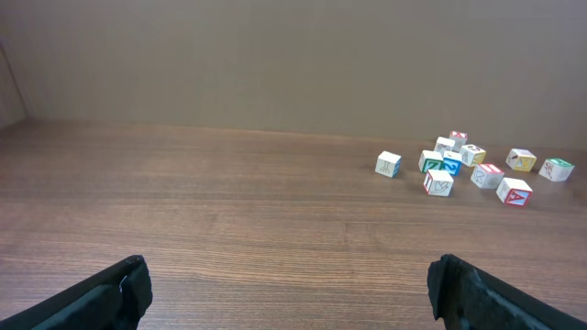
Which object lies further away from the lens, the spot at pixel (437, 198) or the spot at pixel (510, 240)?
It would be the spot at pixel (437, 198).
Is the spot at pixel (351, 301) at a shallower depth than the spot at pixel (198, 81)?
yes
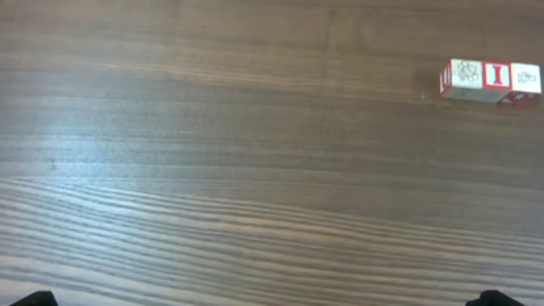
Is the spot at pixel (82, 243) at a shallower depth than the spot at pixel (422, 68)?
yes
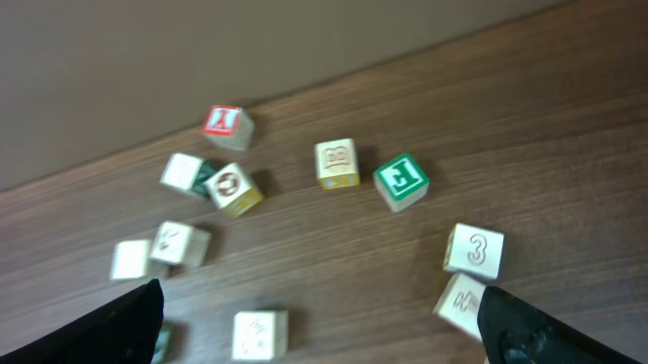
Is the spot at pixel (41, 124) at a shallower depth than the spot at pixel (124, 48)?
no
